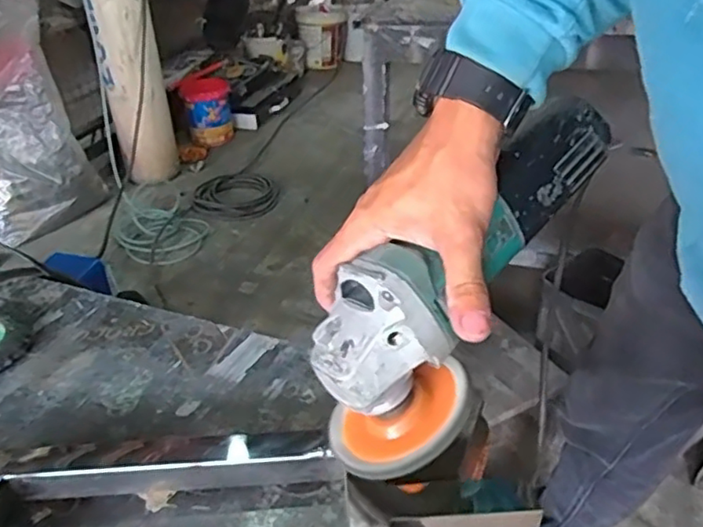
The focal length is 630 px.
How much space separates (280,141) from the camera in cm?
287.2

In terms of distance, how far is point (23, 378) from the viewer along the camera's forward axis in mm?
510

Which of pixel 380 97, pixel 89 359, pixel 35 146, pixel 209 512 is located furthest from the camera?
pixel 35 146

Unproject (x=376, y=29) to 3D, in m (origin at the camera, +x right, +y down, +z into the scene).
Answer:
(0.052, -0.500, 1.344)

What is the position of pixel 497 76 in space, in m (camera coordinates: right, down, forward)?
(0.082, -0.105, 0.358)

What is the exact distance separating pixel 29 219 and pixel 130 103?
56.2cm

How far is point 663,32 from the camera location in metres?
0.274

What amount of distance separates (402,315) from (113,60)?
215.3 centimetres

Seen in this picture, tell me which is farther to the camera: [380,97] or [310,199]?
[310,199]

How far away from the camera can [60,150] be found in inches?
84.94

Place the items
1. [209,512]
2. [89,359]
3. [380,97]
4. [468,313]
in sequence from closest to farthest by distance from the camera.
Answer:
[468,313] → [209,512] → [89,359] → [380,97]

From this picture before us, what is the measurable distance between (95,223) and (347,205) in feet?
3.088

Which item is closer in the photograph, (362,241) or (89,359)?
(362,241)

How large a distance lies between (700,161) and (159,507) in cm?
37.1

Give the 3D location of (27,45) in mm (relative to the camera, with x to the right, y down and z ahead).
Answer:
(-1090, -736, 2057)

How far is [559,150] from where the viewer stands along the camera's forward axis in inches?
16.37

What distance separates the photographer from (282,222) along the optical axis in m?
2.203

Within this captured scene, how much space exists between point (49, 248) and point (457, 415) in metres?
2.122

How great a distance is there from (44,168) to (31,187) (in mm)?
81

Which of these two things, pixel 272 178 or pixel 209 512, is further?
pixel 272 178

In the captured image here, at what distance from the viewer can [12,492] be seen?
15.77 inches

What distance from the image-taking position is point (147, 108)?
7.401ft

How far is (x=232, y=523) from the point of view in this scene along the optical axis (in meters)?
0.401
